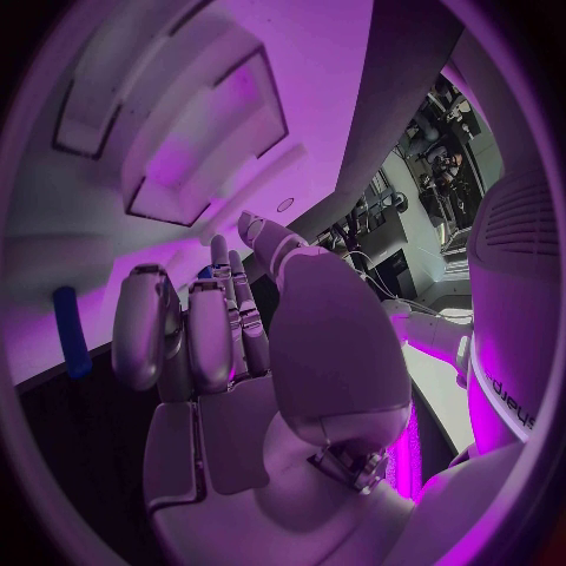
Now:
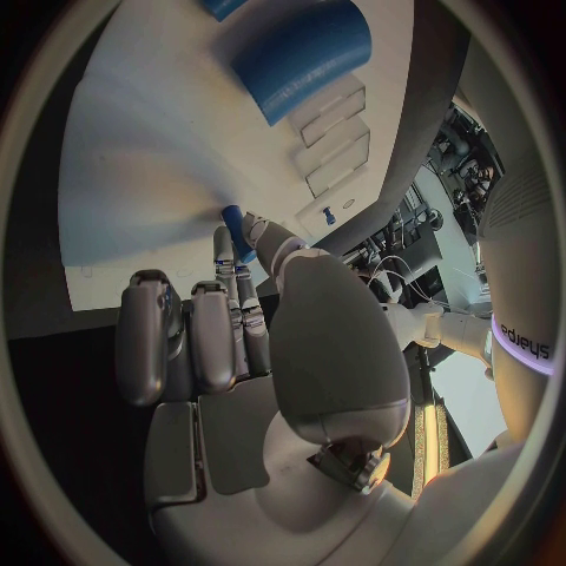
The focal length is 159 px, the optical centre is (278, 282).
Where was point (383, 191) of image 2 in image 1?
[342, 182]
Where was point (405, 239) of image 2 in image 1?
[369, 224]
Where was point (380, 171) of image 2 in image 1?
[333, 155]
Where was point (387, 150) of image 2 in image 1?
[343, 121]
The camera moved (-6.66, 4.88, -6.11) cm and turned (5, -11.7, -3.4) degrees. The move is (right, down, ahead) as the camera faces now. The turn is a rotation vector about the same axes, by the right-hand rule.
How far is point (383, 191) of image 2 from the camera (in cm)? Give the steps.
In image 1: (342, 182)
Lens distortion: too large to triangulate
Estimated depth ≈ 27.8 cm
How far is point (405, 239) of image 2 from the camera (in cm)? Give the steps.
In image 1: (369, 224)
Lens distortion: too large to triangulate
Estimated depth ≈ 122.0 cm
